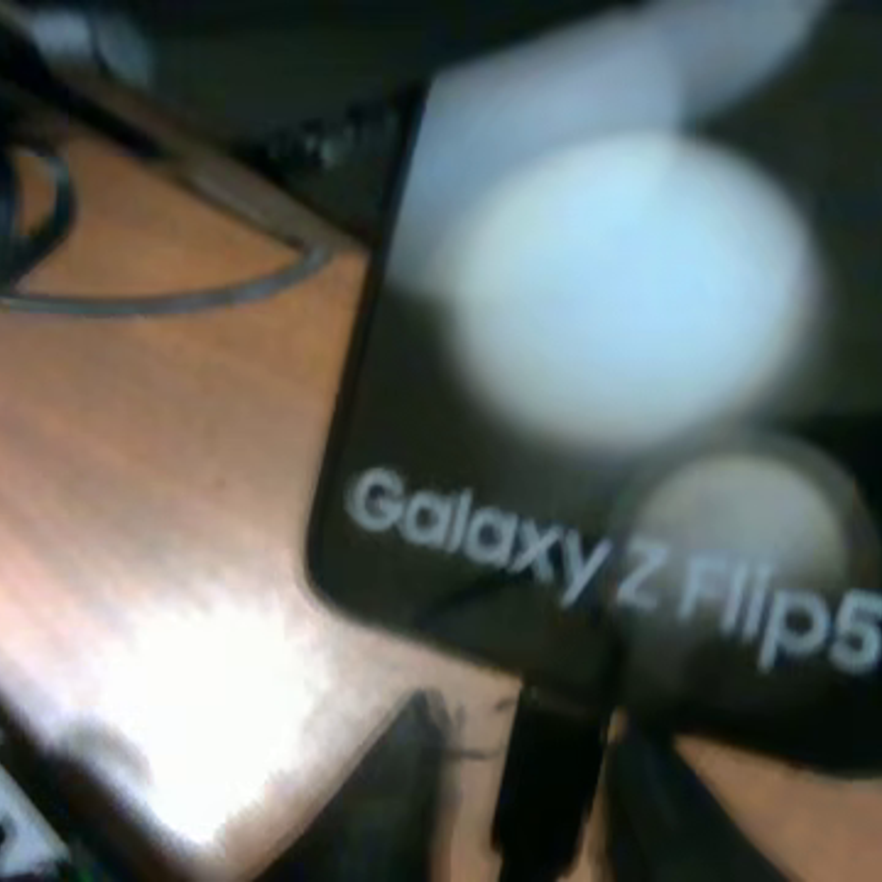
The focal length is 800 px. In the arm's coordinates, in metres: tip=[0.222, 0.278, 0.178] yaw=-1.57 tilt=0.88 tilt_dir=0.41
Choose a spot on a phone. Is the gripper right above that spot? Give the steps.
Phone: pixel (667, 425)
Where the gripper would land: (530, 730)
Error right in the picture ≈ 0.022 m
Error up in the picture ≈ 0.030 m
Picture right, in the arm's axes = (cos(yaw), sin(yaw)) = (cos(-1.57), sin(-1.57)) = (0.001, -1.000)
Picture up, in the arm's axes = (-sin(yaw), cos(yaw)) = (1.000, 0.001)
Move = error right × picture right + error up × picture up = 0.022 × (0.001, -1.000) + 0.030 × (1.000, 0.001) = (0.030, -0.022) m
Target = tip + move = (0.222, 0.278) + (0.030, -0.022) = (0.252, 0.256) m
Length of the move = √(0.030² + (-0.022)²) = 0.037 m
Lined up (within 0.02 m)? 0.037 ≥ 0.02, so no
